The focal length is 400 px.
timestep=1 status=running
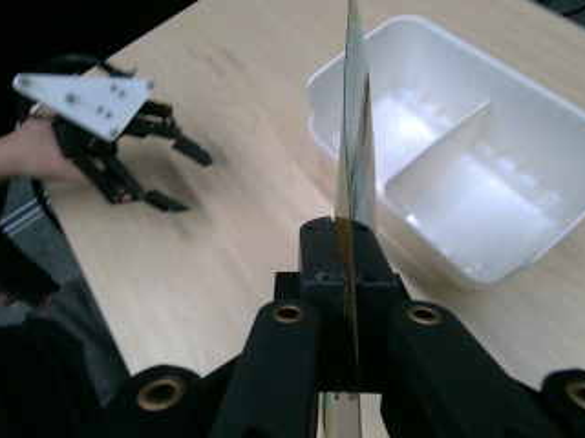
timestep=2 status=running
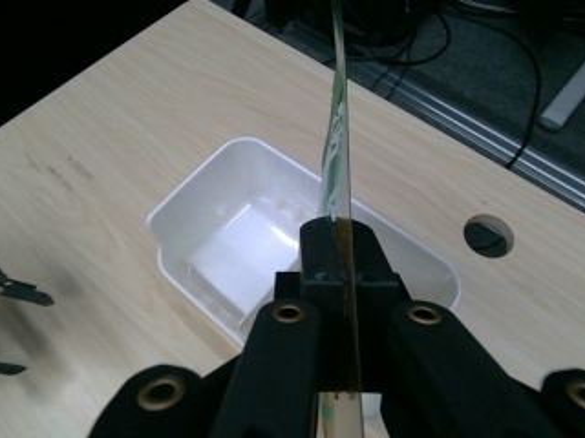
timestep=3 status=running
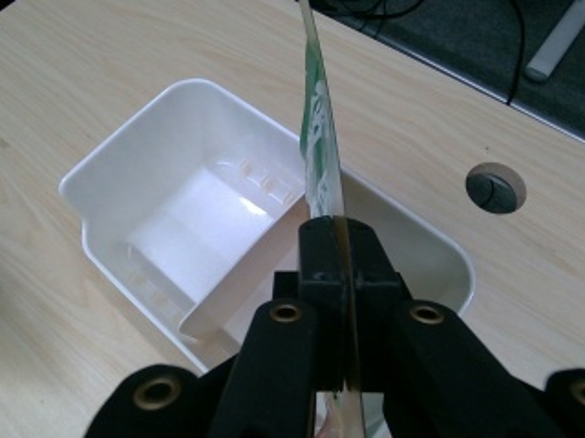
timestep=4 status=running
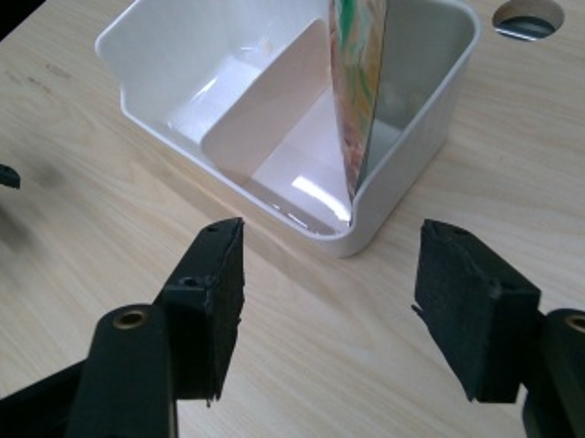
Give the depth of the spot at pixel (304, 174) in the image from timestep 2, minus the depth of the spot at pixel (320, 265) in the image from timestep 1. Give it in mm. 266 mm
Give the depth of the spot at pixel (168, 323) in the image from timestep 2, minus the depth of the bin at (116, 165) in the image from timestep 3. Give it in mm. 107 mm
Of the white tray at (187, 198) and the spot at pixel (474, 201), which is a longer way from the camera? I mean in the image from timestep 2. the spot at pixel (474, 201)
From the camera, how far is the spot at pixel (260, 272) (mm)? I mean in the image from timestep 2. 398 mm
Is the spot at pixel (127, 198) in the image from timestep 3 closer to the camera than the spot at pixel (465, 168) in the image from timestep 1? yes
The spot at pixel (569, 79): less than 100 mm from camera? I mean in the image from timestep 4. no
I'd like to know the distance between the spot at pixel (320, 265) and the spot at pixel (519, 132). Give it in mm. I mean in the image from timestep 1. 342 mm
